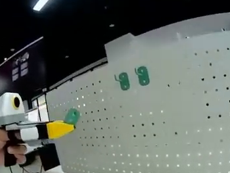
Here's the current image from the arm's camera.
Estimate the real-world distance between point (10, 125) and point (112, 119). Answer in centimeters.
25.3 cm
What distance separates point (116, 46) from the camera, in centimeters?
324.4 cm
At what distance from the camera does point (127, 63) appear, in centimeters?
34.4 cm
What depth would a depth sensor at the camera report for point (112, 119), in centimeters?
36.3 cm
